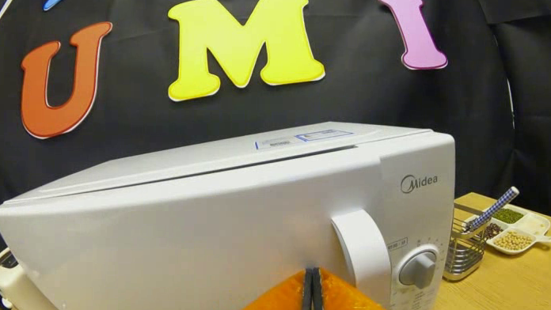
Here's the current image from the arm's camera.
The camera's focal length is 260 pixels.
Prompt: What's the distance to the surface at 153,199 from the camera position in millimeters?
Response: Maybe 119 millimetres.

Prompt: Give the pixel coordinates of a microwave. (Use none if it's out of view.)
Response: 226,233

